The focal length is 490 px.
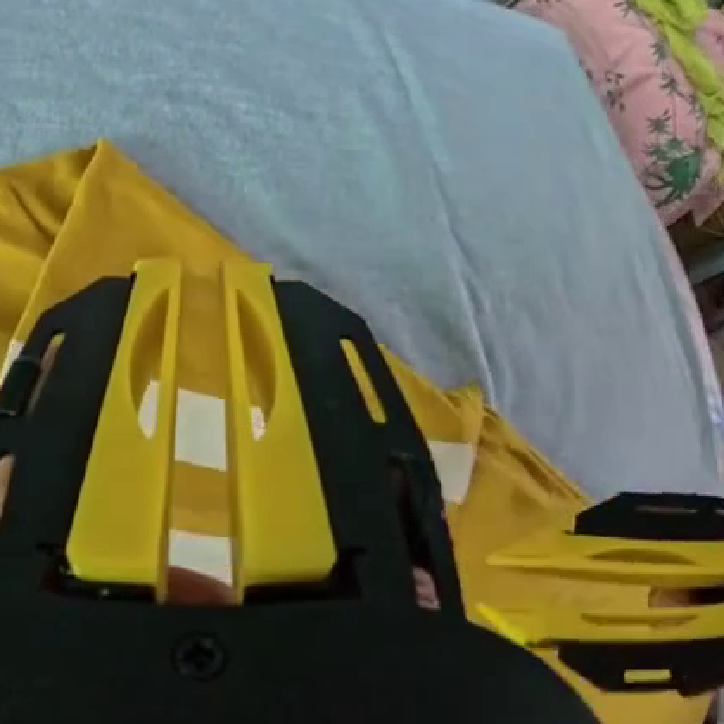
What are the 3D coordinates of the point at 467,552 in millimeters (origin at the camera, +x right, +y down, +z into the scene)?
(71, 119, 308)

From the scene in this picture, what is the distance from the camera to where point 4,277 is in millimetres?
199

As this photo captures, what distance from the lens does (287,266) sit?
28.8 cm

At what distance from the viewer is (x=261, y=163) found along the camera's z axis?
297 millimetres

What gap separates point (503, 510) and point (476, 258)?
179mm

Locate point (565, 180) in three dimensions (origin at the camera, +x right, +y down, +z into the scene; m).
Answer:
(0.215, -0.168, 0.466)

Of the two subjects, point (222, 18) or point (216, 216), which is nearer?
point (216, 216)

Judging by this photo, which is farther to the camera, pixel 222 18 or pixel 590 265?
pixel 590 265

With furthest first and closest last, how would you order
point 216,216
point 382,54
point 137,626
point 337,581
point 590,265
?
point 590,265 → point 382,54 → point 216,216 → point 337,581 → point 137,626

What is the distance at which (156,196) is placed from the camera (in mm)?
251

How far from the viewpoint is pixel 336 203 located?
31.8 cm

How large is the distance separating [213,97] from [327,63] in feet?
0.38

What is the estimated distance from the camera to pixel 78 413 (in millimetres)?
72

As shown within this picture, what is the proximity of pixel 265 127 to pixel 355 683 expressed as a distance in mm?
327

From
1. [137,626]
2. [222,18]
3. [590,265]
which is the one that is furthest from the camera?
[590,265]

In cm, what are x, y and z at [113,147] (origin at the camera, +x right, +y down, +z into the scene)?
(-14.3, -12.7, 24.3)

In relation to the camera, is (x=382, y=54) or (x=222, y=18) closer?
(x=222, y=18)

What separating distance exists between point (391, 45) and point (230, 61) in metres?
0.17

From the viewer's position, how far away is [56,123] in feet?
0.76

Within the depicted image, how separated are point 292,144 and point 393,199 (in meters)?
0.08

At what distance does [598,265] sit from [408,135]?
229 mm

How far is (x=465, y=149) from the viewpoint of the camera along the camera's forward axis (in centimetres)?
40.1

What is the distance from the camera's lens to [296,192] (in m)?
0.30
